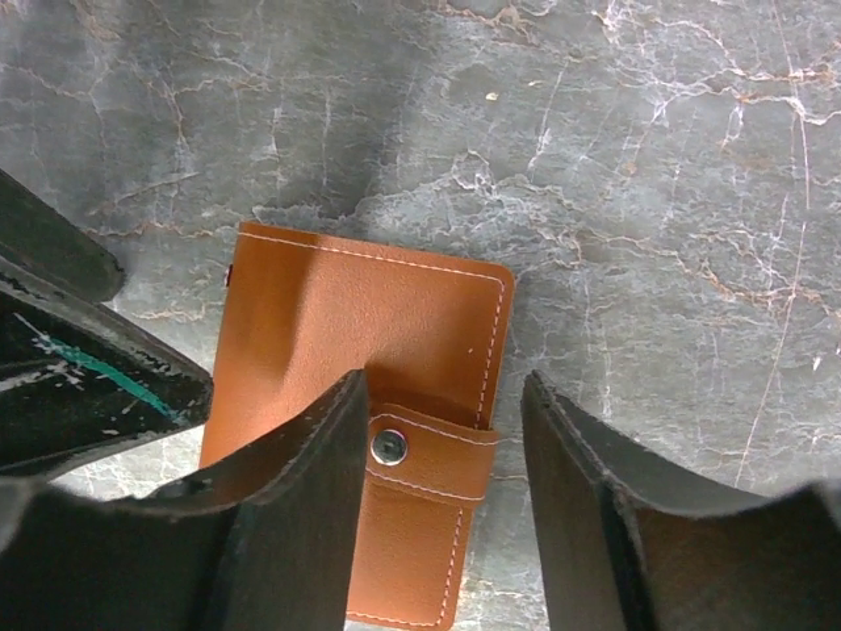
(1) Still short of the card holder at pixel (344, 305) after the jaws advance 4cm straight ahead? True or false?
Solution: false
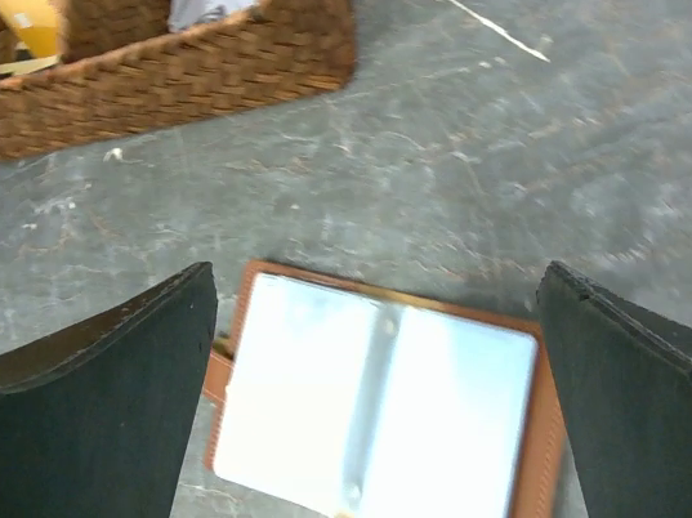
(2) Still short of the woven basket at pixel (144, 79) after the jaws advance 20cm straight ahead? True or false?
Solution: false
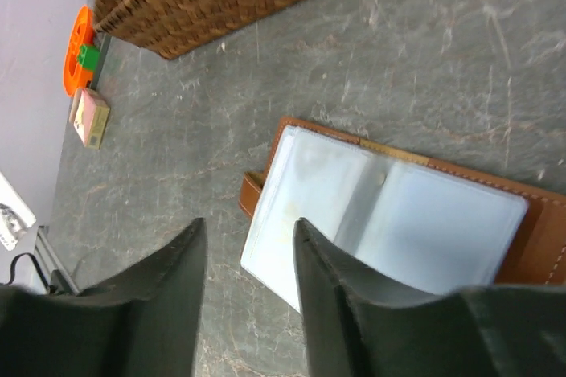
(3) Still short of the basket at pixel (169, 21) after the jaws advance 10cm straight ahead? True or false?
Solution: true
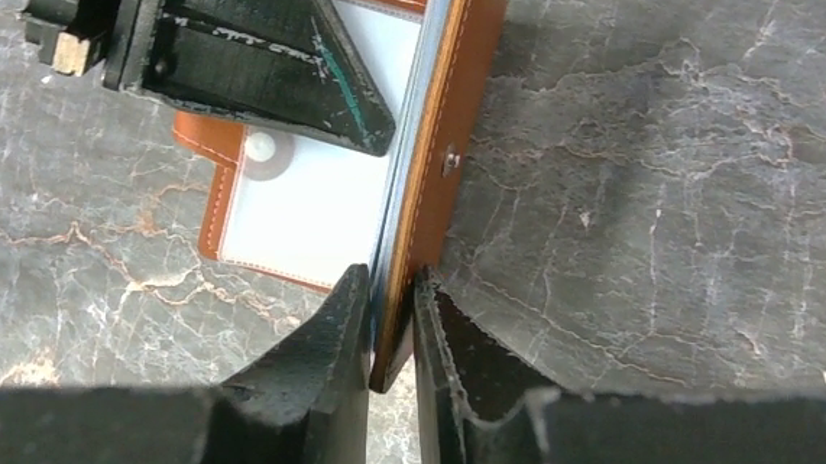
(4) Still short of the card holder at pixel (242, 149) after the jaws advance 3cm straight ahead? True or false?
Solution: true
